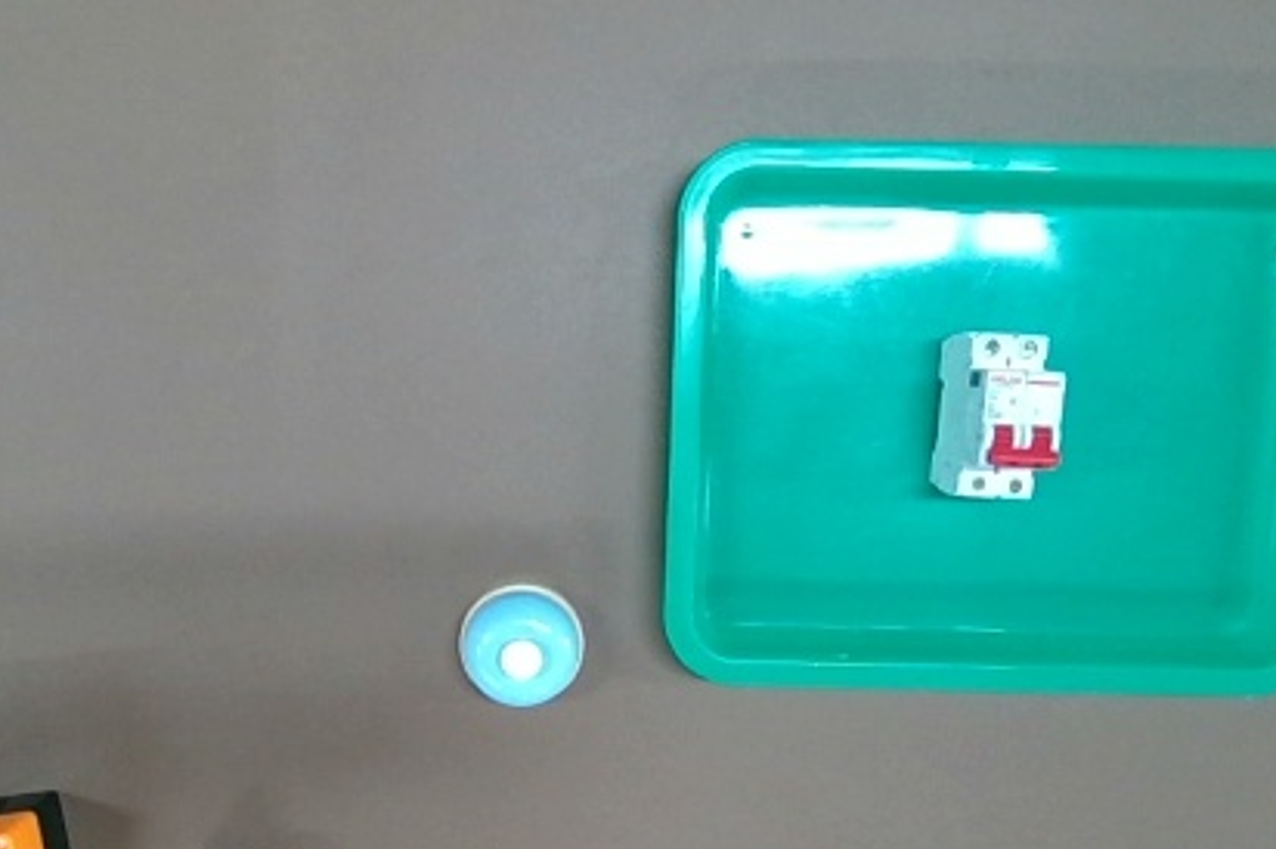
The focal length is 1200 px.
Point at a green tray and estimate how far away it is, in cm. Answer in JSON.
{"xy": [1200, 280], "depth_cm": 59.1}
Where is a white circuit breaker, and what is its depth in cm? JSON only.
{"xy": [1001, 435], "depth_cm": 53.8}
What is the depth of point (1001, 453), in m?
0.54
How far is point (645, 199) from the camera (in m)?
0.59
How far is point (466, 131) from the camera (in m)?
0.59
